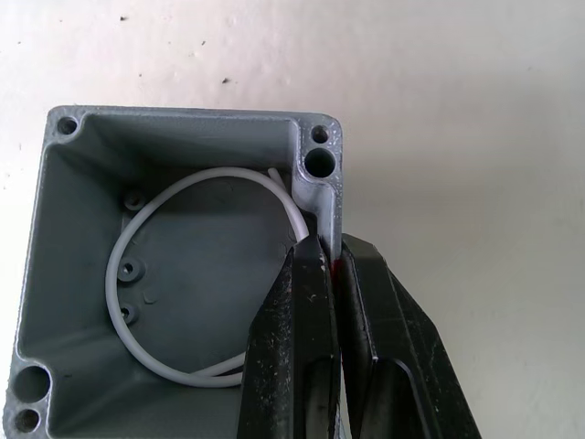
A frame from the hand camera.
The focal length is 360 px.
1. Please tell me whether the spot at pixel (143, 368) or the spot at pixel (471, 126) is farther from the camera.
The spot at pixel (471, 126)
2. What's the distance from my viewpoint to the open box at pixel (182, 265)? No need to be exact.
11 cm
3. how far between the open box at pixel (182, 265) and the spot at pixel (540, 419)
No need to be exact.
13 cm
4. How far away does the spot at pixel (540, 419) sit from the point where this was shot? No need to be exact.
12 cm
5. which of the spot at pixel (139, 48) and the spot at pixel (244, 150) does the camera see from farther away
The spot at pixel (139, 48)
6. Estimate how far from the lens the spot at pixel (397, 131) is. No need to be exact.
13 cm
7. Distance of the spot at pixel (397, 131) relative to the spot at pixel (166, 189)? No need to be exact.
8 cm
